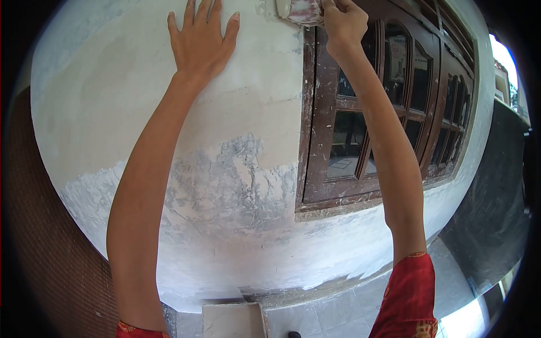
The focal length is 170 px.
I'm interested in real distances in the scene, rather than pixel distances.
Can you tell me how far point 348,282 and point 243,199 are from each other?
120.0cm

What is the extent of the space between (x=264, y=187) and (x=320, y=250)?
39.3 cm

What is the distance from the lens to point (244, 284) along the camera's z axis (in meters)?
0.690

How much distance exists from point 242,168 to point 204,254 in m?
0.357

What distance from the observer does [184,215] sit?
0.392 meters

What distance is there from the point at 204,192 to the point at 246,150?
13.6 centimetres

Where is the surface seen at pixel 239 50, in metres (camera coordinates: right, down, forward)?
(-0.050, -0.199, 0.227)

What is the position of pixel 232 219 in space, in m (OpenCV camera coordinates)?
(-0.096, 0.117, 0.422)

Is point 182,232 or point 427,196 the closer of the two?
point 182,232

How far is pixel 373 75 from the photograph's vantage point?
0.529 ft

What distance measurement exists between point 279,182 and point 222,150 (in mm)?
144

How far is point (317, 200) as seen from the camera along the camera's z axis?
1.581 ft

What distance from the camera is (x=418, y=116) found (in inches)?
14.85

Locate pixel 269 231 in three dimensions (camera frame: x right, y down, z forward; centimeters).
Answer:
(-0.2, 16.1, 46.2)

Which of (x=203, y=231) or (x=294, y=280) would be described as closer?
(x=203, y=231)

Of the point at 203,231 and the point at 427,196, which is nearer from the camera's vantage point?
the point at 203,231

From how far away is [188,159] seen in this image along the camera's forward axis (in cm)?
31.7

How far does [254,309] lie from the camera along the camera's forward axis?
2.632ft

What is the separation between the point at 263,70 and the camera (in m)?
0.251

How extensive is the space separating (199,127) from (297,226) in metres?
0.365

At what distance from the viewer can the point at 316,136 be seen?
14.58 inches
